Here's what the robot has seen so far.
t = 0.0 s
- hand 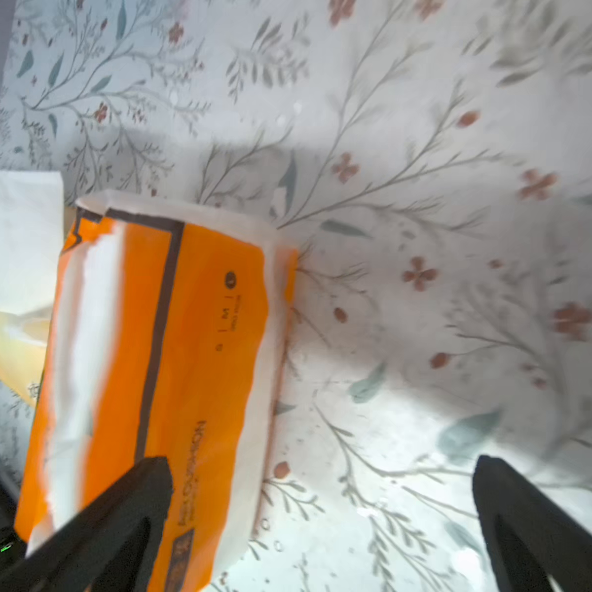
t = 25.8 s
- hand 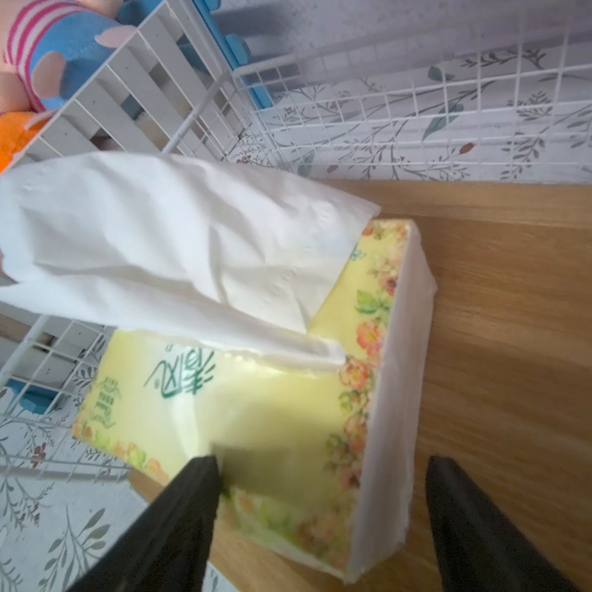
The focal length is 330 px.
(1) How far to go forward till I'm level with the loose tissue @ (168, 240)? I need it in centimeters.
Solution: approximately 4.0 cm
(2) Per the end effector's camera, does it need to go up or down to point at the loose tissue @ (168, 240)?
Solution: up
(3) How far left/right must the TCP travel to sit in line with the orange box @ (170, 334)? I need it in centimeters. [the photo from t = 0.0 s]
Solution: 5.3 cm left
